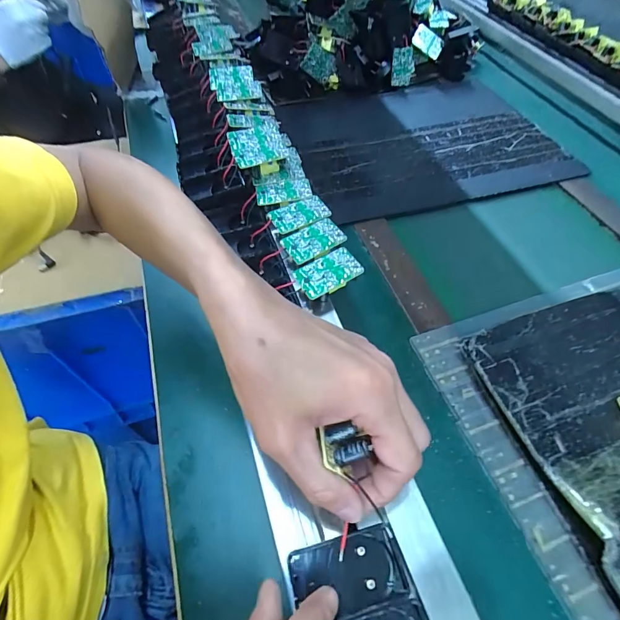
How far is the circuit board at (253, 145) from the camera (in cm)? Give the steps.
Endpoints: (230, 150), (284, 137)
Real size ≈ 6.8 cm
Size in pixels = √((284 - 230)² + (150 - 137)²) = 56 px
Focal length ≈ 370 px
Depth = focal length · real size / size in pixels = 370 · 6.8 / 56 = 44.9 cm
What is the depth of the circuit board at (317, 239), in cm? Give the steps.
Endpoints: (286, 254), (340, 229)
Real size ≈ 6.2 cm
Size in pixels = √((340 - 286)² + (254 - 229)²) = 60 px
Depth = focal length · real size / size in pixels = 370 · 6.2 / 60 = 38.2 cm
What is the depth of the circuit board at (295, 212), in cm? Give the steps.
Endpoints: (272, 225), (324, 203)
Real size ≈ 6.3 cm
Size in pixels = √((324 - 272)² + (225 - 203)²) = 56 px
Depth = focal length · real size / size in pixels = 370 · 6.3 / 56 = 41.6 cm
